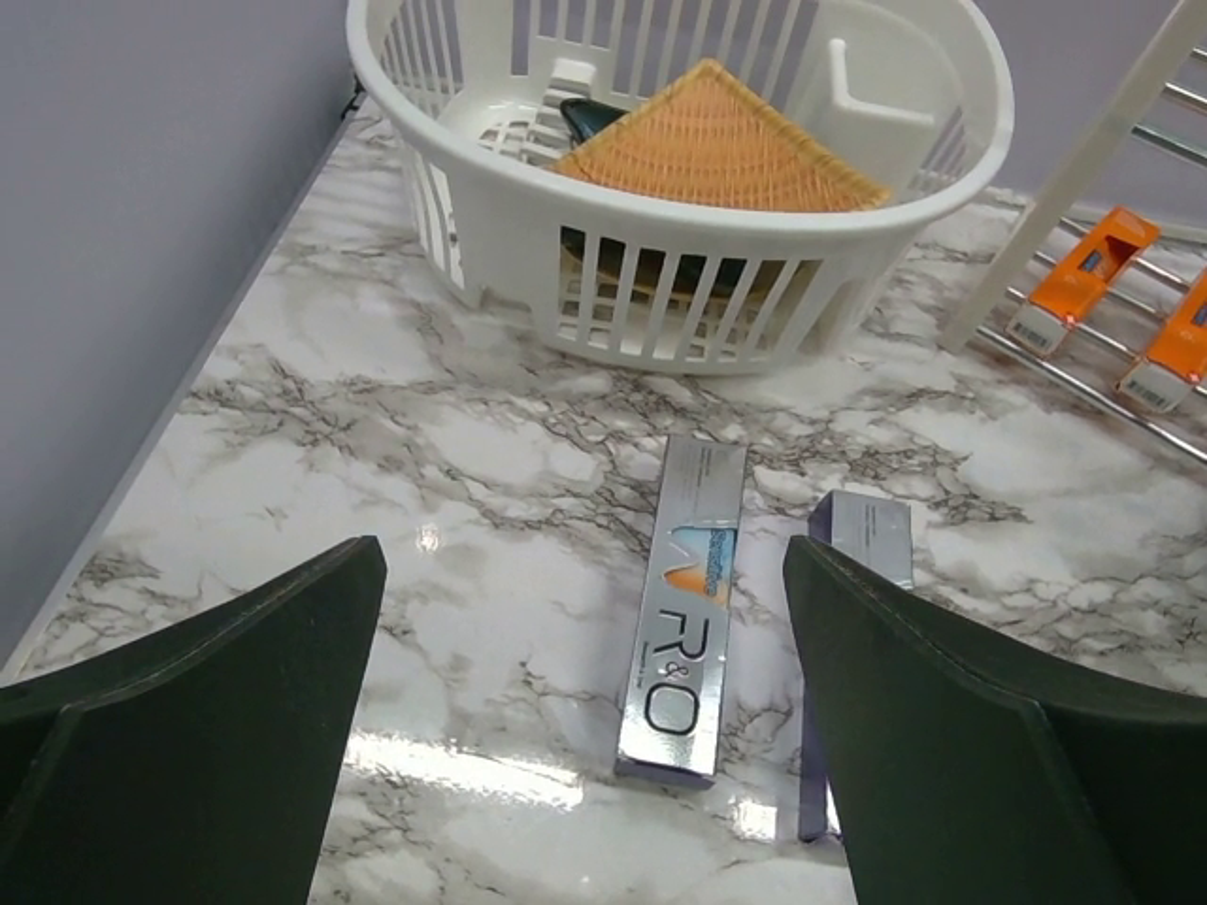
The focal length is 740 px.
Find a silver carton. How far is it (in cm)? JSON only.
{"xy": [683, 613], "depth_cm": 37.8}
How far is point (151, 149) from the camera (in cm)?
44.4
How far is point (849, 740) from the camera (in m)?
0.109
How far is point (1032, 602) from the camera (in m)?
0.449
